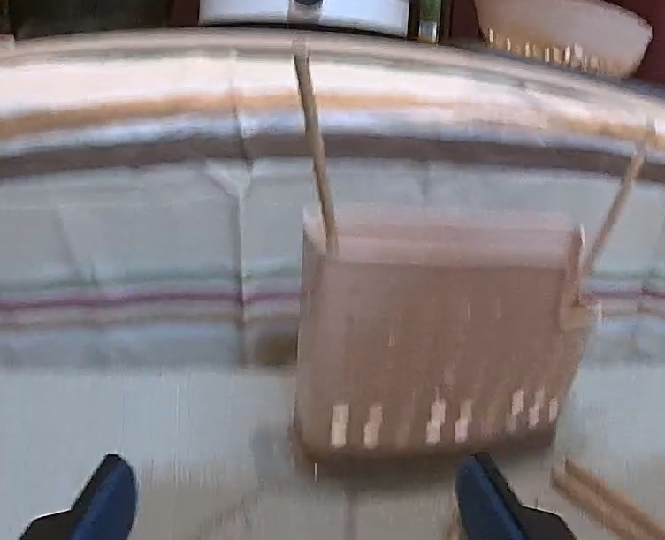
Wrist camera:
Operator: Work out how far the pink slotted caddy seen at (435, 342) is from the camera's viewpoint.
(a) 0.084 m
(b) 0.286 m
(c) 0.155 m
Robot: (b) 0.286 m
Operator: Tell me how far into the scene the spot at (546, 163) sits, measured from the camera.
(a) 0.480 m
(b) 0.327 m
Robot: (a) 0.480 m
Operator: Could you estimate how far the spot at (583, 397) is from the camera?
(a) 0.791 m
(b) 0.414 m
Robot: (b) 0.414 m
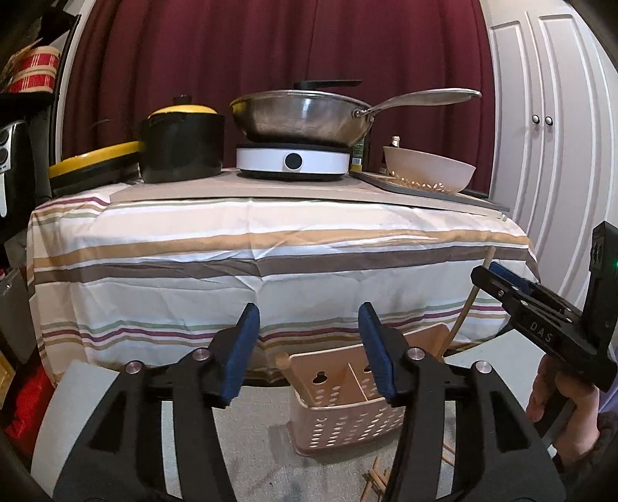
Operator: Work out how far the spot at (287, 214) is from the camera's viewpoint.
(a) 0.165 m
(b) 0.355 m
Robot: (b) 0.355 m
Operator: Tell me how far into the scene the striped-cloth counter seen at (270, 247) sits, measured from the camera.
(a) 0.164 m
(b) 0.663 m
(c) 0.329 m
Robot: (c) 0.329 m
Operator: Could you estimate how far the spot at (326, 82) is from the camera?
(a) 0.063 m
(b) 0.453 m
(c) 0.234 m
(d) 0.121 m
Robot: (b) 0.453 m
